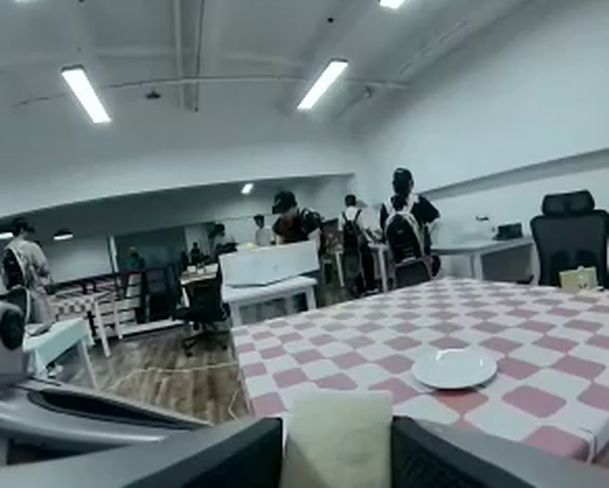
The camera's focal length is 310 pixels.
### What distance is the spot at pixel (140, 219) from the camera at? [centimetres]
Approximately 562.5 centimetres.

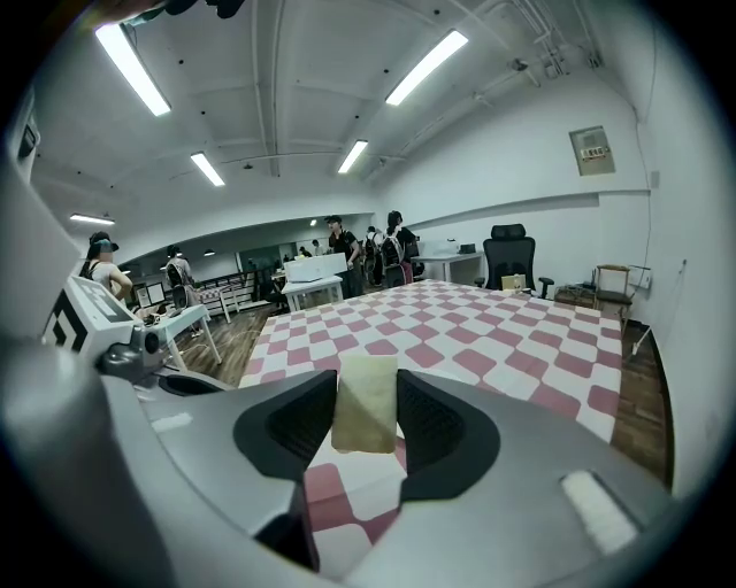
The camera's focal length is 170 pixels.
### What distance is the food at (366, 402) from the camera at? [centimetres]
Approximately 8.7 centimetres.

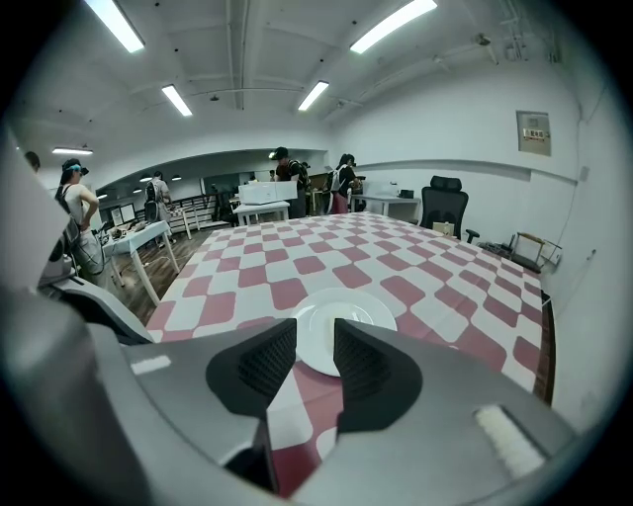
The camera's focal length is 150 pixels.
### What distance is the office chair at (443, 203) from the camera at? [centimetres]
Approximately 131.3 centimetres.

